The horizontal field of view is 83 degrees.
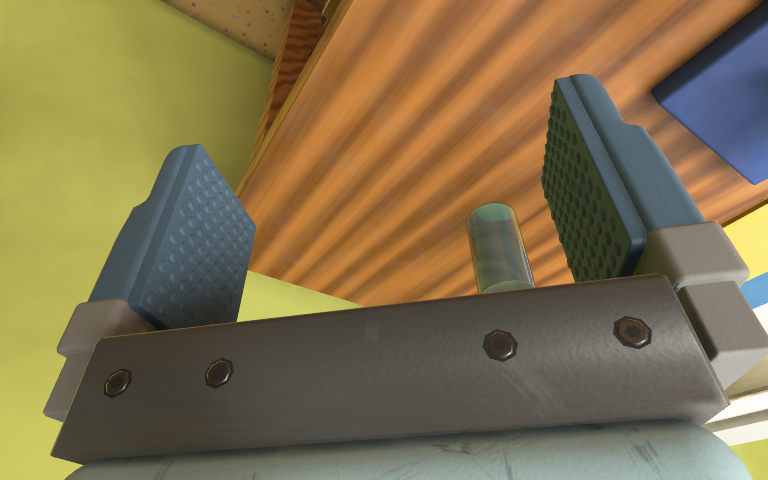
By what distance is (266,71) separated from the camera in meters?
1.153

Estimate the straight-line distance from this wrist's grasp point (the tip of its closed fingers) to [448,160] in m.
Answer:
0.396

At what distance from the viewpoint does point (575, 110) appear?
9.9cm

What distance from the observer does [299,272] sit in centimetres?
69.1

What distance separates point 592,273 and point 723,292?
3.0cm

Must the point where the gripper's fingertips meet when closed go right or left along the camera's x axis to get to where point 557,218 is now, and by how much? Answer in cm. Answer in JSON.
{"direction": "right", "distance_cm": 4.9}

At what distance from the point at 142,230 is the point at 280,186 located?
0.449 metres

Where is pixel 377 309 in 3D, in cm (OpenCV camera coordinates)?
(-0.1, 1.1, 7.0)

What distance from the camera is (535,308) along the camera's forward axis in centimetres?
6.4

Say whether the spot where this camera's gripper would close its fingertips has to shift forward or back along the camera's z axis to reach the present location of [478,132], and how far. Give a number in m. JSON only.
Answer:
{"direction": "forward", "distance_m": 0.351}

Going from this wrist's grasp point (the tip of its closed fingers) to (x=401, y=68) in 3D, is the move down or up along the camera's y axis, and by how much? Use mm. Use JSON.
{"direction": "up", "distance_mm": 143}

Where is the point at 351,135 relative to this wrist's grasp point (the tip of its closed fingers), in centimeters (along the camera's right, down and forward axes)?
(-3.5, -9.3, 35.1)

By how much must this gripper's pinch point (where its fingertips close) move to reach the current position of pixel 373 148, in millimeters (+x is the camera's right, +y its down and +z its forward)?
(-11, -82, 366)

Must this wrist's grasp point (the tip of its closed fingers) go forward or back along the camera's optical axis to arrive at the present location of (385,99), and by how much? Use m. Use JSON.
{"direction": "forward", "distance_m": 0.316}

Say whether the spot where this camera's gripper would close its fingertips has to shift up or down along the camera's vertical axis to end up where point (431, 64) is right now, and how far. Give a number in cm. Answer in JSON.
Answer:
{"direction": "up", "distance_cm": 14.5}

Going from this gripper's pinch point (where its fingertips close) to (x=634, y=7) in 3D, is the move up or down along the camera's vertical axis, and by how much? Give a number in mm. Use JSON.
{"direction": "up", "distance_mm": 179}

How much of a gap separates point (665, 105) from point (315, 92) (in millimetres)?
346

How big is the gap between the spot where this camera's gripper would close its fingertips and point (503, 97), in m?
0.361

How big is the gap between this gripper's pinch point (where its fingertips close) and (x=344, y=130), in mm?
361

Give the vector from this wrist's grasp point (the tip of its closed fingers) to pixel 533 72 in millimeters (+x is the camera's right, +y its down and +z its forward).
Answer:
(147, -141, 295)
